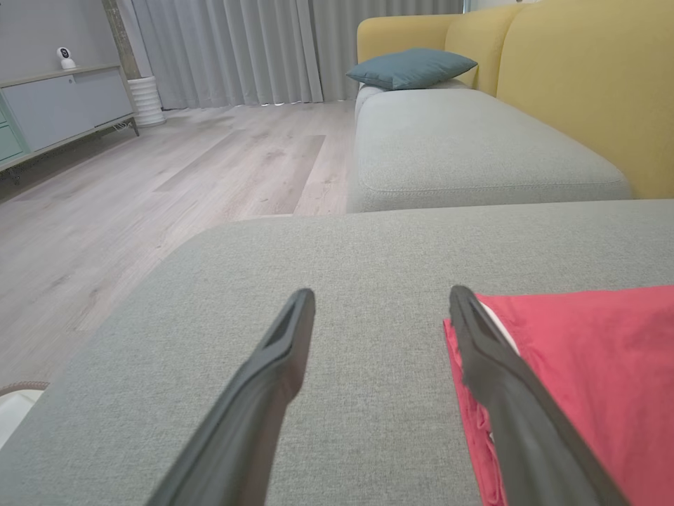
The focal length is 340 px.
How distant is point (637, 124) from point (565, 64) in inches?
14.94

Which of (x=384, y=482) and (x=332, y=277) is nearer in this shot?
(x=384, y=482)

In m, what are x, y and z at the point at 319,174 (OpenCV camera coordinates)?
(-0.080, -0.388, 1.746)

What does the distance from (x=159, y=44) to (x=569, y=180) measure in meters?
4.083

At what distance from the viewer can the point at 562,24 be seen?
3.023 feet

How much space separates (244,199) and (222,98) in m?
2.683

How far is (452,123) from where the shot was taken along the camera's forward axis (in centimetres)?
88.6

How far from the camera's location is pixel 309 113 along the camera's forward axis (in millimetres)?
3103

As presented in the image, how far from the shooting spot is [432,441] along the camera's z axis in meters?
0.198

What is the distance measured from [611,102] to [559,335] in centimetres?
79.5

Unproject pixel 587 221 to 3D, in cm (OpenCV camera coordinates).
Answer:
(30.4, -4.0, 38.2)

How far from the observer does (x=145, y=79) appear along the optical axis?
117.20 inches

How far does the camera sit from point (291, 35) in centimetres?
335.4

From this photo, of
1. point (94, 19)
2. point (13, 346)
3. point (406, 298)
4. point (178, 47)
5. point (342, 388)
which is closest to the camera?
point (342, 388)

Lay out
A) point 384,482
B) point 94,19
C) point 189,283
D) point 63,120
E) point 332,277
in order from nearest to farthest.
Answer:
point 384,482
point 332,277
point 189,283
point 63,120
point 94,19

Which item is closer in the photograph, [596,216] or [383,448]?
[383,448]

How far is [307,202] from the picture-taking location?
1454 mm

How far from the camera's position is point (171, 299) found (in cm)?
36.7

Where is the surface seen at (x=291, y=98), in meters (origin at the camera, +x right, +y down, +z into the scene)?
(-0.452, -1.585, 3.649)

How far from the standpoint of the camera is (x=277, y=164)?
1933 millimetres

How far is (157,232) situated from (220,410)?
143.9cm

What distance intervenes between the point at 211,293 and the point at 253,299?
0.051m

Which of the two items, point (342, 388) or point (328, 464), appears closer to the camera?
point (328, 464)
